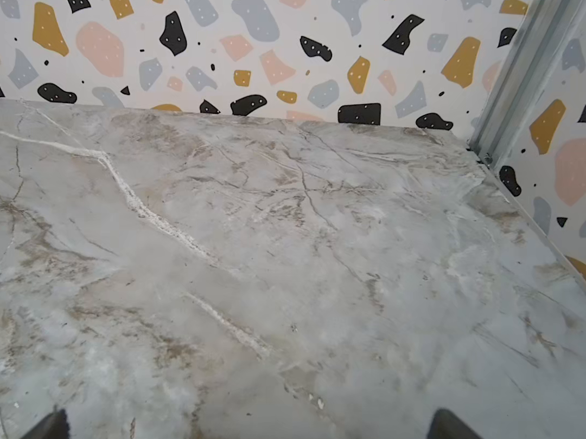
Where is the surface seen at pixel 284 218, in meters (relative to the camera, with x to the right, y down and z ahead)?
(-0.009, 0.000, 0.320)

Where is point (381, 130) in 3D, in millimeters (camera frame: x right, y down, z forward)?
(109, -105, 481)

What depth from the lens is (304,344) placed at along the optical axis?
228mm

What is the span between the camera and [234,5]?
1.361 feet

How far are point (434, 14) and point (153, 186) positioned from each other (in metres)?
0.363

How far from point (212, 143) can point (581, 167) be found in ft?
1.239

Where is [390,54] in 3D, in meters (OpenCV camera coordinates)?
(0.115, -0.187, 0.460)

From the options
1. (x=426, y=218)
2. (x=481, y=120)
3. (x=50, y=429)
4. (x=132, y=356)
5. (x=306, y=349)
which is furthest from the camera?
(x=481, y=120)

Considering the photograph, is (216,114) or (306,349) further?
(216,114)

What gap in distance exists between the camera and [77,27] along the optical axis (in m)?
0.411

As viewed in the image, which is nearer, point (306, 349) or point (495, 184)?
point (306, 349)

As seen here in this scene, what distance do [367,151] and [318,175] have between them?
84mm

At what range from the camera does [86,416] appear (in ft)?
0.574

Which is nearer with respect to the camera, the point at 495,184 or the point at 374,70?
the point at 495,184

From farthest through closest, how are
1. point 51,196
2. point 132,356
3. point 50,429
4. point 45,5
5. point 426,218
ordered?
point 45,5 > point 426,218 > point 51,196 > point 132,356 > point 50,429

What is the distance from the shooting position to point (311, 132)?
0.451 meters

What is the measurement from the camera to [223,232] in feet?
0.964

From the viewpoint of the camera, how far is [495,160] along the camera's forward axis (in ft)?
1.676

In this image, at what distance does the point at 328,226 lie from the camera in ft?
1.050

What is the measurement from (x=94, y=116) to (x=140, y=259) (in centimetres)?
24.7

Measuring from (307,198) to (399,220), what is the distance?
8.4cm

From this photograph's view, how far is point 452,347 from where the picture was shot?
9.69 inches

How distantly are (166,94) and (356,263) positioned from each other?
33.4 cm
